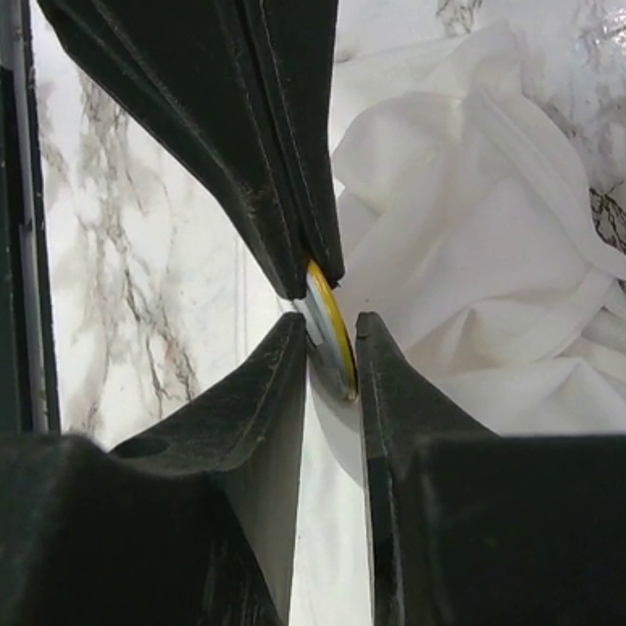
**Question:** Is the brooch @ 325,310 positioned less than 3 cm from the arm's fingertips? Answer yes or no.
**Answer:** yes

